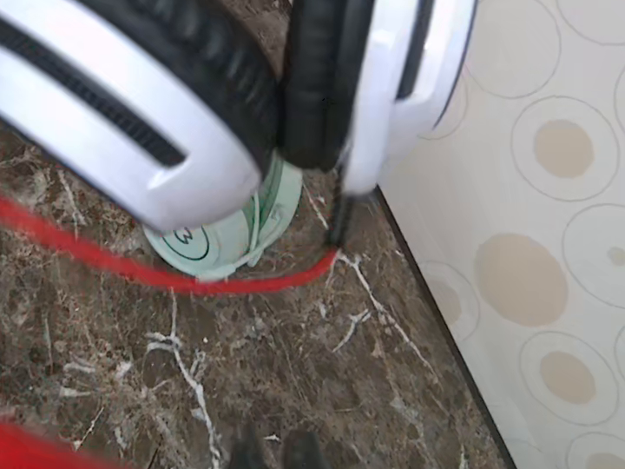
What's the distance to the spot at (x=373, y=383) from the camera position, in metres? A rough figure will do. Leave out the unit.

0.64

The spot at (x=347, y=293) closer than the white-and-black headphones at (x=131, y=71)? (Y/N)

N

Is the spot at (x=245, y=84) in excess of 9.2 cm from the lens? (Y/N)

Y

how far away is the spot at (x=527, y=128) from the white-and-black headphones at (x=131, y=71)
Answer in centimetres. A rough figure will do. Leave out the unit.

56

